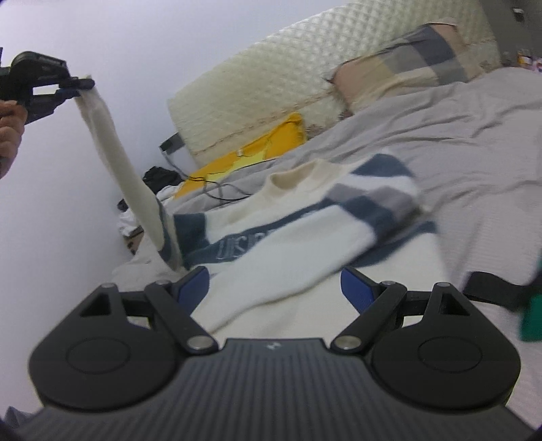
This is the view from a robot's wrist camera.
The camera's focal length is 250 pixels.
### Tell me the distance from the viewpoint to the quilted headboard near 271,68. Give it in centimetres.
102.1 centimetres.

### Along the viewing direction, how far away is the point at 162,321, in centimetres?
6.6 centimetres.

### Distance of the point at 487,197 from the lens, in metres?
0.268 metres.

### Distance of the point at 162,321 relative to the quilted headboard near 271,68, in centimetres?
117.4 centimetres.

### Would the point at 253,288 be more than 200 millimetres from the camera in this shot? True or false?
True.

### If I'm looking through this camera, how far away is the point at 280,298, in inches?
12.5 inches.

